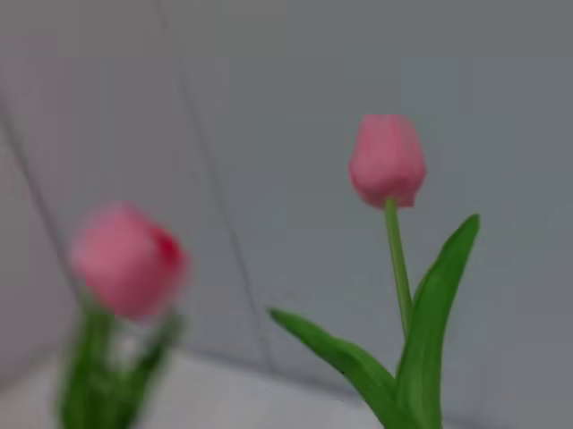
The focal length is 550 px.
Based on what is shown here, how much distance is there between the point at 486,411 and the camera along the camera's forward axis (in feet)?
1.640

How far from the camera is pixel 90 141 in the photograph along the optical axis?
701 millimetres

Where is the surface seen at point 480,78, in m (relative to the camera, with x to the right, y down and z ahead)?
(0.143, -0.091, 0.386)

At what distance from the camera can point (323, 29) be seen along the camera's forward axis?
1.440ft

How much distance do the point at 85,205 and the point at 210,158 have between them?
269mm

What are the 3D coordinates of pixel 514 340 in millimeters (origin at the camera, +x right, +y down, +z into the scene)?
(197, 107, 456)

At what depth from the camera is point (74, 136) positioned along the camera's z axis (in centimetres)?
71.9

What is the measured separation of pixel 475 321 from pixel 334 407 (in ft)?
0.631

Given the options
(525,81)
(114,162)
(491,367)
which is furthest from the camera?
(114,162)

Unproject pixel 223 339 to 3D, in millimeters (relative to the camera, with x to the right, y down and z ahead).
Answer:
(-60, 161, 689)

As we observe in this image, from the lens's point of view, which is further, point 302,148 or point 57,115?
point 57,115

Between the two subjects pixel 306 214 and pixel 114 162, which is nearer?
pixel 306 214

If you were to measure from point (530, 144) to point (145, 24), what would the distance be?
1.245 feet

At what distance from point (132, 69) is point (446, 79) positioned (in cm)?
34.1

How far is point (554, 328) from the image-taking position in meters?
0.430

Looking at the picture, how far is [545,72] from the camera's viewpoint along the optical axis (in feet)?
1.186

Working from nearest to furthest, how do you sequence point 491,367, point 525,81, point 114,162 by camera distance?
point 525,81, point 491,367, point 114,162

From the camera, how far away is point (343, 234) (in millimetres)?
513

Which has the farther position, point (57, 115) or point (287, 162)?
point (57, 115)

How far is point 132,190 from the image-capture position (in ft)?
2.247

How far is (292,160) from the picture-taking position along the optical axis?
1.681 ft

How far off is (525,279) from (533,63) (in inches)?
6.46

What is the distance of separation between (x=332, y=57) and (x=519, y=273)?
222mm
